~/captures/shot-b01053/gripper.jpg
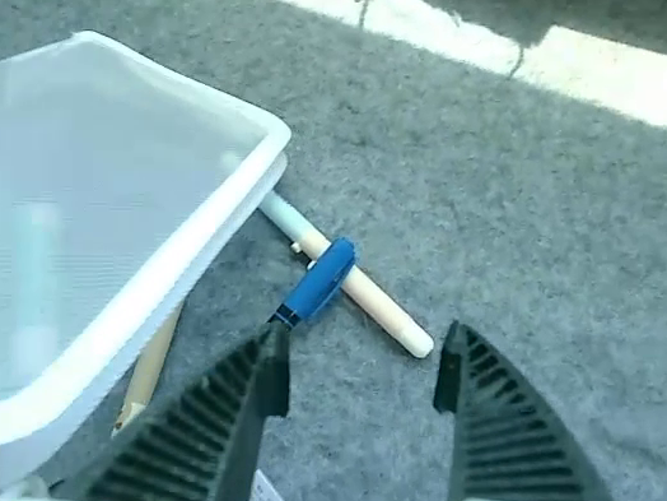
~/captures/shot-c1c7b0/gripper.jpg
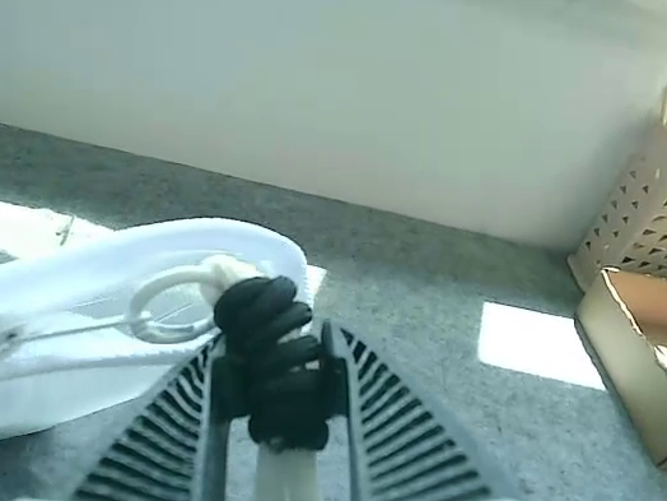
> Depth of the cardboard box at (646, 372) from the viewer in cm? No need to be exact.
I'd say 42 cm.
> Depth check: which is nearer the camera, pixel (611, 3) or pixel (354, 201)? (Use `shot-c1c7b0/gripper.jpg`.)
Pixel (611, 3) is closer.
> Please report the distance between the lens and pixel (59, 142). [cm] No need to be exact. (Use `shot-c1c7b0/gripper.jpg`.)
About 49 cm.
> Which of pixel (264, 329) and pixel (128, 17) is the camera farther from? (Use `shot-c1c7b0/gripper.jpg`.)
pixel (128, 17)
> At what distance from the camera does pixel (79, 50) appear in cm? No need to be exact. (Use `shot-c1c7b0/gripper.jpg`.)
Around 45 cm.
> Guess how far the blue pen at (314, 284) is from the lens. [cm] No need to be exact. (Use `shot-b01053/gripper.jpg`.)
The depth is 25 cm.
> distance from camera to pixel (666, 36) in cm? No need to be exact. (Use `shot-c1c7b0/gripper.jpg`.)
It's roughly 47 cm from the lens.
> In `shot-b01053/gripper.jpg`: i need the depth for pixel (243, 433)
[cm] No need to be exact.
10 cm.
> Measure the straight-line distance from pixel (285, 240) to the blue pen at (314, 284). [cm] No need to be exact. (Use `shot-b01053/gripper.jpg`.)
Roughly 4 cm in a straight line.
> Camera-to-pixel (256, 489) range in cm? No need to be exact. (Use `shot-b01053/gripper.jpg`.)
Estimated at 23 cm.
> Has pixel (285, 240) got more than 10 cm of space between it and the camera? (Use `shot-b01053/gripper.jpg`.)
yes
